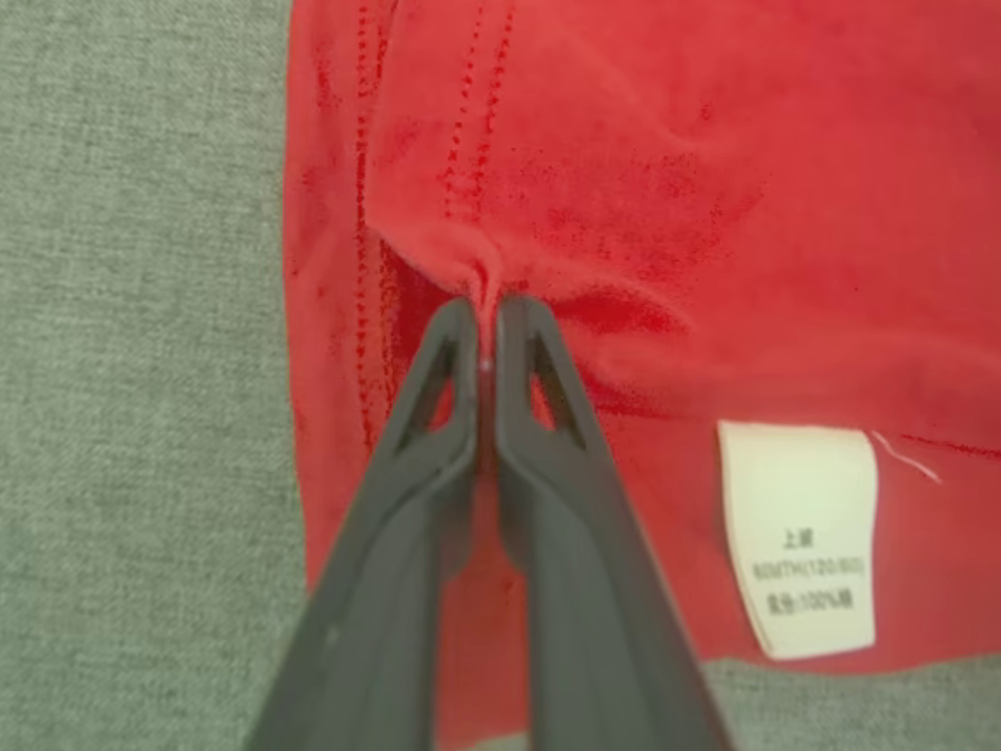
### Report the longest visible dimension of the white care label. Reply in plain English.
The estimate for the length of the white care label is 0.036 m.

### So how far is the white care label at <800, 483> from the red garment at <946, 95>? Reply in plain English.
A string stretched from the white care label at <800, 483> to the red garment at <946, 95> would measure 0.077 m.

### Please tell me the depth of the red garment as seen from the camera. Reply in plain English.
Seen from the camera, the red garment lies at a depth of 0.149 m.

